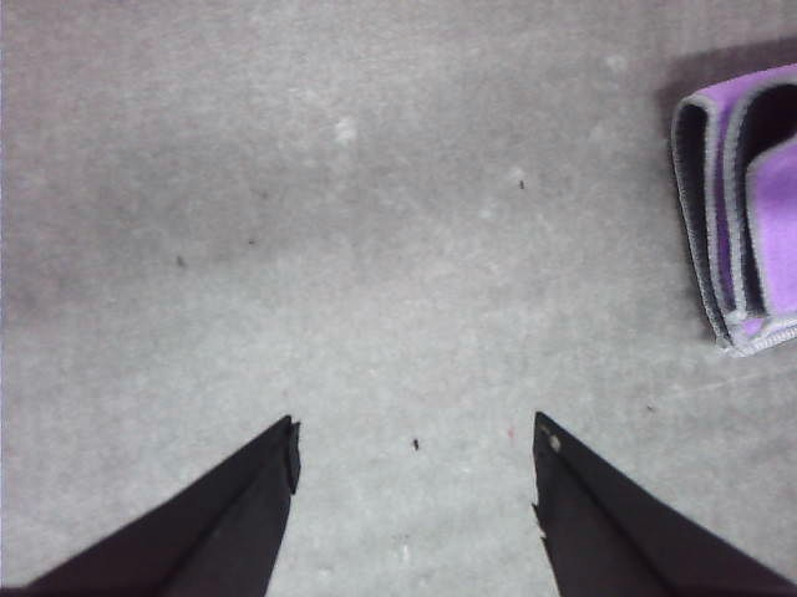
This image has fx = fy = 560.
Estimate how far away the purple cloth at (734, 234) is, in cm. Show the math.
Real span: about 12.6 cm
Endpoints: (734, 78), (734, 353)
Span in pixels = 353 - 78 = 275 px
Distance from the camera = focal length * real span / span in pixels = 560 * 12.6 / 275 = 25.7 cm
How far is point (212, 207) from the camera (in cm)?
23.3
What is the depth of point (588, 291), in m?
0.263
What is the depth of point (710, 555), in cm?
7.6
